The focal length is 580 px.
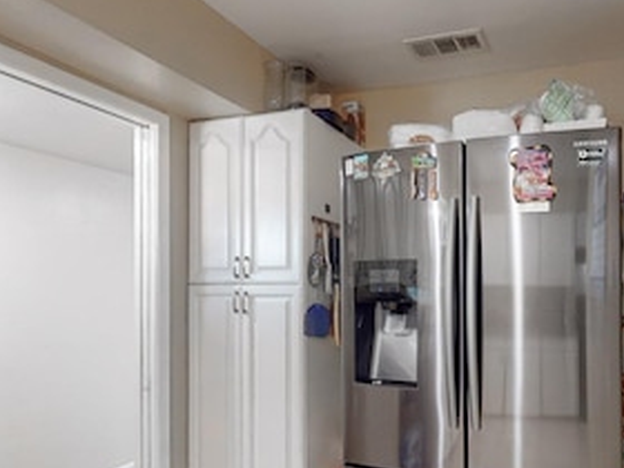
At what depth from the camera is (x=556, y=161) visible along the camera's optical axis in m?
1.83

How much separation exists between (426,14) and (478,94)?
0.82 metres

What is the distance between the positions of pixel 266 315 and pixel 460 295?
41.0 inches

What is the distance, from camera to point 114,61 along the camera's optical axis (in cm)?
218

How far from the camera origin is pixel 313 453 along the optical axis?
2.61 metres

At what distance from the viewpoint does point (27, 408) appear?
3.51 meters

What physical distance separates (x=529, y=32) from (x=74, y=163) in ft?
9.67

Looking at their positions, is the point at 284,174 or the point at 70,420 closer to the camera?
the point at 284,174

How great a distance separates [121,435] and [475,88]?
11.2 ft

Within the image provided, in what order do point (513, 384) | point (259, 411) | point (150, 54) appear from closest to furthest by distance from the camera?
point (513, 384) < point (150, 54) < point (259, 411)

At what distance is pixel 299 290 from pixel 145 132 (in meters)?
1.01

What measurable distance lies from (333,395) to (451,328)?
112 centimetres

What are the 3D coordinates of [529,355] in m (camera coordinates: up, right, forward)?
(-0.39, 0.68, 1.81)

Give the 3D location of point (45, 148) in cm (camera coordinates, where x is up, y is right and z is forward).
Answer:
(51, -165, 369)

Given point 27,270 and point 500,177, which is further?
point 27,270

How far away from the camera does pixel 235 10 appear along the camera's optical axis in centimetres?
257

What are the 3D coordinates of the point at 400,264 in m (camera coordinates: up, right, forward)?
(-0.12, 0.31, 2.05)

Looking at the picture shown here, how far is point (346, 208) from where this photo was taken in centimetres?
217

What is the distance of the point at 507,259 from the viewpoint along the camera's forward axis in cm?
187

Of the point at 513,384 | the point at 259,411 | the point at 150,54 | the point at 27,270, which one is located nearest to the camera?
the point at 513,384

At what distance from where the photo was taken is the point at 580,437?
173 centimetres

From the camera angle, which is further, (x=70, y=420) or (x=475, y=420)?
(x=70, y=420)

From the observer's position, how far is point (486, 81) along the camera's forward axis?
3.24 meters
